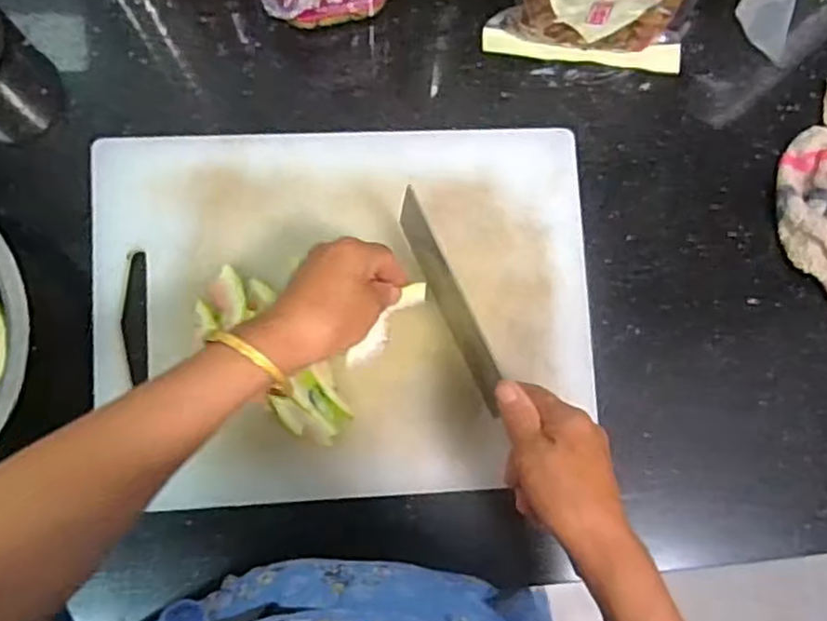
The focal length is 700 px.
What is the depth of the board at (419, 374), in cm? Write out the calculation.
Edge pixels: (91, 320), (591, 320)
Physical size ≈ 39.7 cm
Apparent size = 591 − 91 = 500 px
Distance = focal length × physical size / apparent size = 700 × 39.7 / 500 = 55.6 cm
